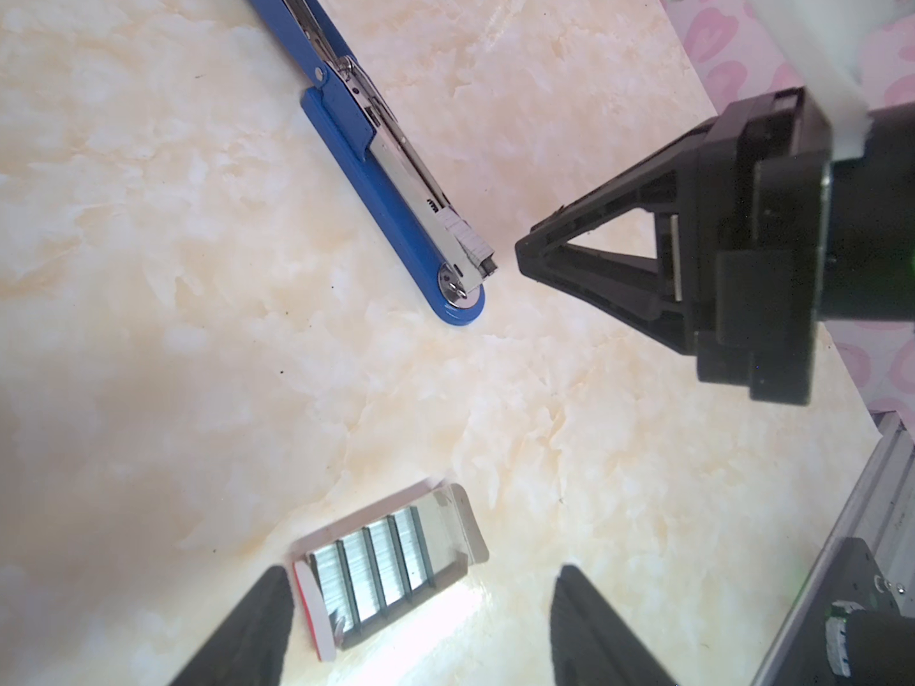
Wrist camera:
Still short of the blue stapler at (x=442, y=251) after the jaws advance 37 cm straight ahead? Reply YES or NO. NO
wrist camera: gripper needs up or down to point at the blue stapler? up
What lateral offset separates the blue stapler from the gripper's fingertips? 1.4 cm right
